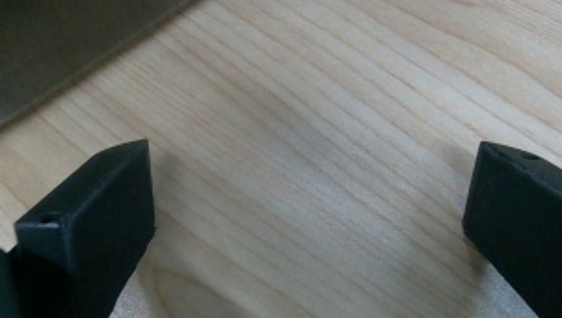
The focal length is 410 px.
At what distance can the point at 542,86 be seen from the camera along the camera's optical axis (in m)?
0.123

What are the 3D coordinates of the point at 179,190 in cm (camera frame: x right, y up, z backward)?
(-2.7, -0.8, -10.5)

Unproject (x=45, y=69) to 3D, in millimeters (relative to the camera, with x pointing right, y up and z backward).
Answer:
(-65, 25, -109)

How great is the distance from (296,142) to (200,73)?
0.038m

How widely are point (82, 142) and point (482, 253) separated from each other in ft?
0.355

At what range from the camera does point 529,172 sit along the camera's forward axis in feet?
0.241

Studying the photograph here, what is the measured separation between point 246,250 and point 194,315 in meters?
0.019

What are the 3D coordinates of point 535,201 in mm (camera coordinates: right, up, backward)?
(44, -7, -71)

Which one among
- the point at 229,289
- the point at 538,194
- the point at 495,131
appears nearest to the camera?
the point at 538,194

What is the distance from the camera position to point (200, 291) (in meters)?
0.095

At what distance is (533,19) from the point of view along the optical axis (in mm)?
135

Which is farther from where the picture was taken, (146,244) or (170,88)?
(170,88)

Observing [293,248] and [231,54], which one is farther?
[231,54]

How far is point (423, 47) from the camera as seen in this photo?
0.129 m

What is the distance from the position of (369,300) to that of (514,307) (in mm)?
33

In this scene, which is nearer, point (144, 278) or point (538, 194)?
point (538, 194)

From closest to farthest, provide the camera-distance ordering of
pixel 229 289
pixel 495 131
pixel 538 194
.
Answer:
pixel 538 194 < pixel 229 289 < pixel 495 131

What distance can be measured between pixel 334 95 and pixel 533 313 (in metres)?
0.073

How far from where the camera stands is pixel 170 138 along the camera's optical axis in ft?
0.368

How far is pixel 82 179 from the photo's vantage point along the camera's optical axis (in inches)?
2.78

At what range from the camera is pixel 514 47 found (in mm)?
129

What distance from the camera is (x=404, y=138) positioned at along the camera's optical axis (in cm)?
11.4

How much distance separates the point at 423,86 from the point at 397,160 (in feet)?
0.090
